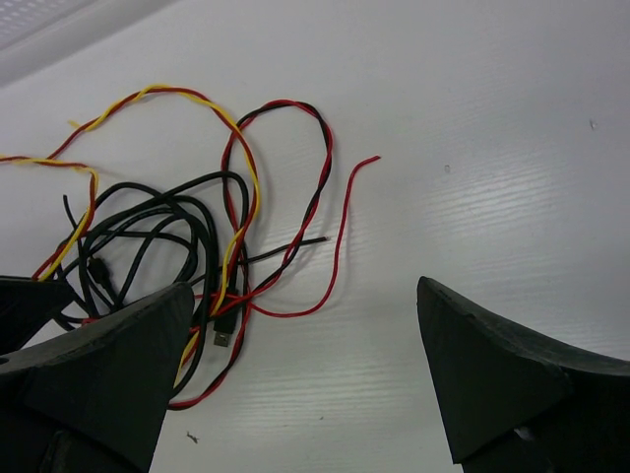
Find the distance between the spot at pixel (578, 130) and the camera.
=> ~248 millimetres
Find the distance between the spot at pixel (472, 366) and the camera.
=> ~97 millimetres
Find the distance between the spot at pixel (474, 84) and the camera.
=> ~268 millimetres
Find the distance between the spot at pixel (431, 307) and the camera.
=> ~132 millimetres
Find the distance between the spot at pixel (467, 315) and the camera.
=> ~103 millimetres
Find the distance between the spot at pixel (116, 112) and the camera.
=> ~355 millimetres
